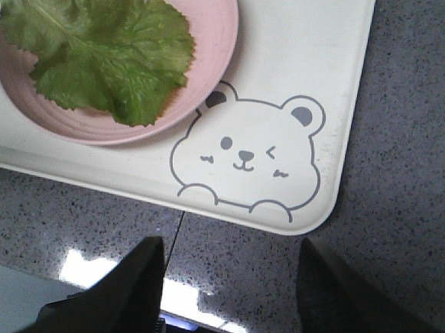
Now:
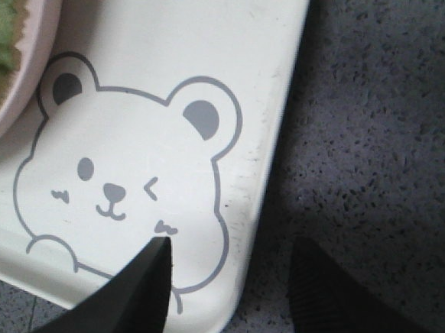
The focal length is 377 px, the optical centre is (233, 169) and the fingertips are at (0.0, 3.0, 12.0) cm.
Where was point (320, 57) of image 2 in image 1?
[363, 90]
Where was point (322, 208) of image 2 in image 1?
[370, 160]
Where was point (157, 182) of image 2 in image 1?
[275, 148]
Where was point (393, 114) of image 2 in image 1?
[400, 116]
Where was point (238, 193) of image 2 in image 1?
[325, 153]
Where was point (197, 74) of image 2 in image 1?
[299, 94]
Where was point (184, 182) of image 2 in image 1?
[292, 148]
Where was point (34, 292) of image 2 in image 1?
[184, 208]
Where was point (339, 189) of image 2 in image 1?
[378, 151]
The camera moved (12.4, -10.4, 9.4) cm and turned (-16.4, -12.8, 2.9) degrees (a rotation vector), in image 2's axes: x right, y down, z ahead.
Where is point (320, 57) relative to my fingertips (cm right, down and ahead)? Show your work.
Match in image 1: (363, 90)
Lens distortion: small
With the camera's turn undone = (363, 90) rotated by (16.4, 12.8, -2.9) degrees = (483, -63)
Parallax in x = 483 - 320 = 163 px
Pixels from centre = 483 - 233 = 250 px
Depth = (focal length × move right - pixels from centre × move ahead) / parallax = (377 × 12.4 - 250 × 9.4) / 163 = (4674.8 - 2350) / 163 = 2324.8 / 163 = 14.3 cm
Right of the camera = (x - centre x) × depth / focal length = (320 - 233) × 14.3 / 377 = 3.3 cm
Down from the camera = (y - centre y) × depth / focal length = (57 - 169) × 14.3 / 377 = -4.2 cm
Offset = (right, down, depth) - fingertips = (3.3, -4.2, 14.3) - (0.0, 3.0, 12.0) = (3.3, -7.2, 2.3) cm
Would closing now pinch that exact spot? no
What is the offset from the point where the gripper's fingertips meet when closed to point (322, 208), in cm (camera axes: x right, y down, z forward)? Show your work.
Match in image 1: (370, 160)
Lens distortion: small
With the camera's turn undone = (370, 160) rotated by (16.4, 12.8, -2.9) degrees = (484, 29)
Parallax in y = 29 - 208 = -179 px
Pixels from centre = 29 - 169 = -140 px
Depth = (focal length × move down - pixels from centre × move ahead) / parallax = (377 × (-10.4) - (-140) × 9.4) / (-179) = (-3920.8 - (-1316)) / (-179) = -2604.8 / (-179) = 14.6 cm
Right of the camera = (x - centre x) × depth / focal length = (322 - 233) × 14.6 / 377 = 3.4 cm
Down from the camera = (y - centre y) × depth / focal length = (208 - 169) × 14.6 / 377 = 1.5 cm
Offset = (right, down, depth) - fingertips = (3.4, 1.5, 14.6) - (0.0, 3.0, 12.0) = (3.4, -1.5, 2.6) cm
Would closing now pinch that exact spot? no
